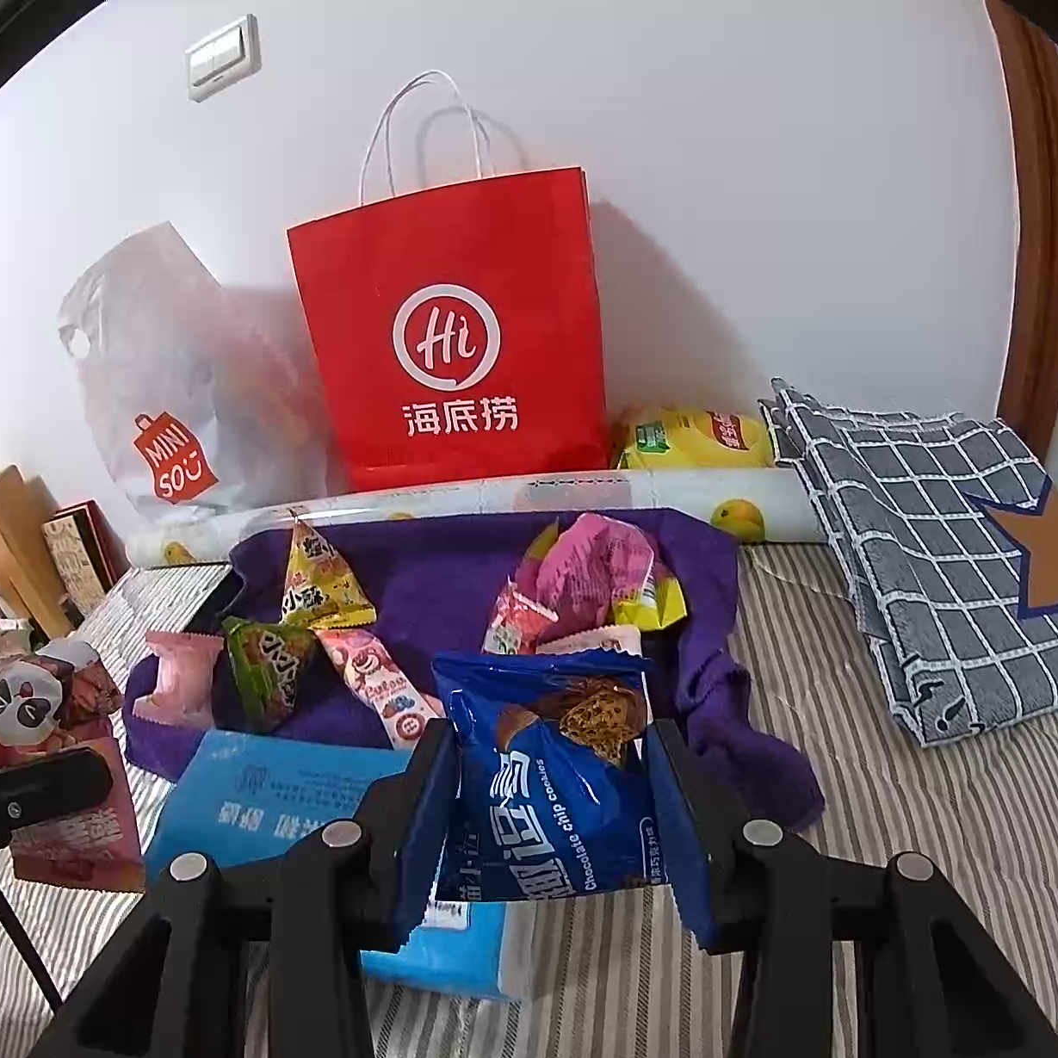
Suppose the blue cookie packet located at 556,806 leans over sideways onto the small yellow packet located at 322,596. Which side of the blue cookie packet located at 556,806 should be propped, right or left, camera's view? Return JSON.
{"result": "left"}
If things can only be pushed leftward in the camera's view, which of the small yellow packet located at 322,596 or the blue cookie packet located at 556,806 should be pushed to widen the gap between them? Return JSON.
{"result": "the small yellow packet"}
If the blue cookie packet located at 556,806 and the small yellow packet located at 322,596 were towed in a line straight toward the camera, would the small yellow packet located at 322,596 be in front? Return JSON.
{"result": "no"}
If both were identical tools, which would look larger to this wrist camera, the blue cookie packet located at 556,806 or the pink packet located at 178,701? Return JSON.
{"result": "the blue cookie packet"}
